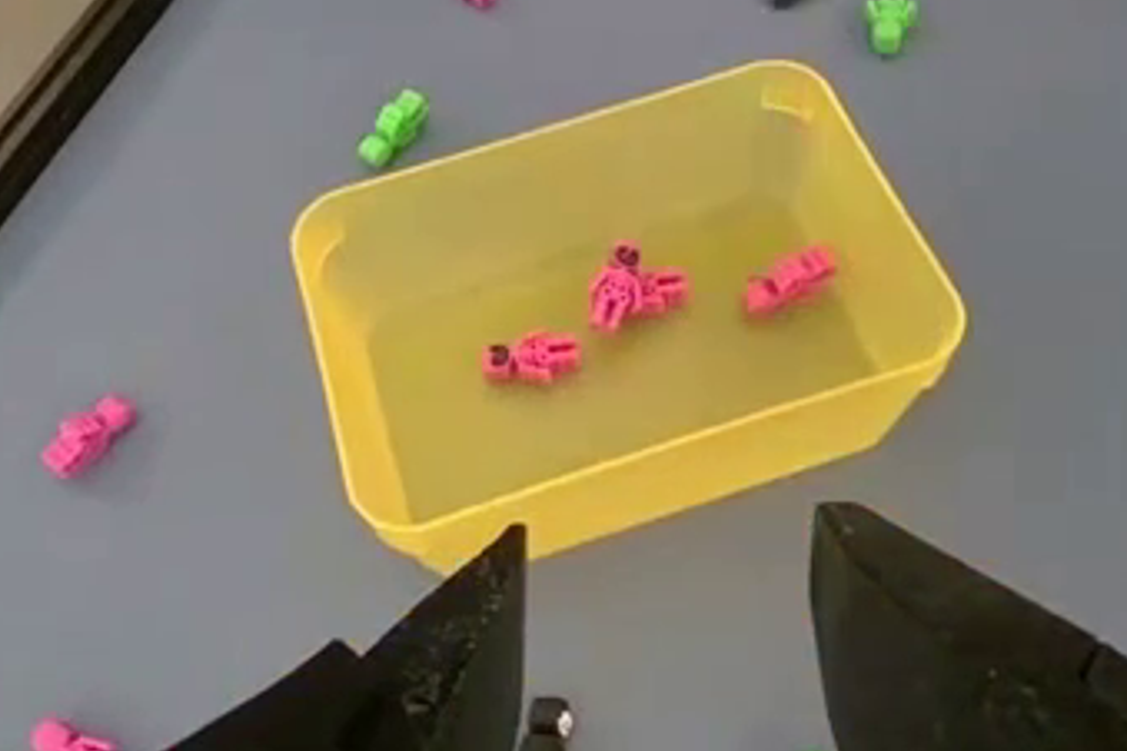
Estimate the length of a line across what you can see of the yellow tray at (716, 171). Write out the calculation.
Actual size ≈ 13.4 cm
Opposite edges: (571, 122), (687, 507)
Size in the image = sqrt((687 - 571)^2 + (507 - 122)^2) = 402 px
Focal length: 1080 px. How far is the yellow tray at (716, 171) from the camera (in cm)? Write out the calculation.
Distance = focal length * actual size / size in the image = 1080 * 13.4 / 402 = 36.0 cm
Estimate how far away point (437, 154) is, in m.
0.448
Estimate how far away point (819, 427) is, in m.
0.325
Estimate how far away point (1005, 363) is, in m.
0.373
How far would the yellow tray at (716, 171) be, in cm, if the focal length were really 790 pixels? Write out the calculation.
Distance = focal length * actual size / size in the image = 790 * 13.4 / 402 = 26.3 cm
